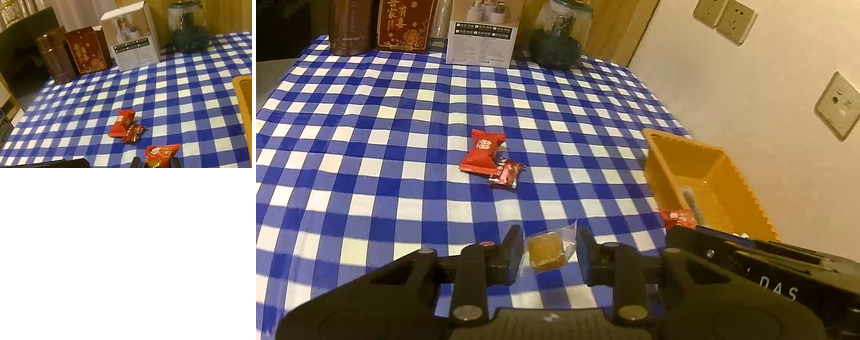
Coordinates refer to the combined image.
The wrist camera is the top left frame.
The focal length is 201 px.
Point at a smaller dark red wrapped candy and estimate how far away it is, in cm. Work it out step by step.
Location: (133, 134)
Endpoints: (127, 143), (140, 125)
Size in the image = √((140 − 127)² + (143 − 125)²) = 22 px
True size ≈ 4.3 cm
Depth = focal length × true size ÷ size in the image = 201 × 4.3 ÷ 22 = 39.3 cm
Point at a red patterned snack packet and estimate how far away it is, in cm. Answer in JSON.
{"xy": [159, 164], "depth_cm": 13.9}
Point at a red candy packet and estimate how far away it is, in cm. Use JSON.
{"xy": [122, 126], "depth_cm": 38.5}
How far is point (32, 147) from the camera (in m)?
0.42
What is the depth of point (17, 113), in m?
1.30
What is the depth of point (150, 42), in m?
0.56
